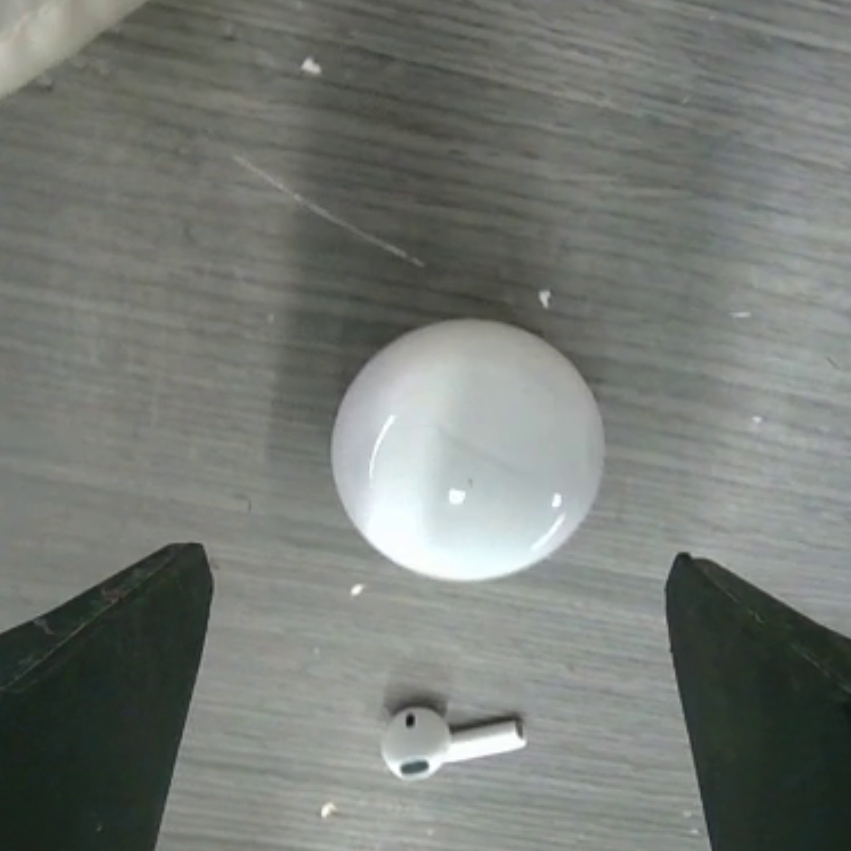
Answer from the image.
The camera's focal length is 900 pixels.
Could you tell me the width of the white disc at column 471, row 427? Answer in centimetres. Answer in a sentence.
From the image, the width of the white disc at column 471, row 427 is estimated at 4.7 cm.
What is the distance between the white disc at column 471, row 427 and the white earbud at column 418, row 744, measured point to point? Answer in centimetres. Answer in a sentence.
The segment joining the white disc at column 471, row 427 and the white earbud at column 418, row 744 has a length of 7.9 cm.
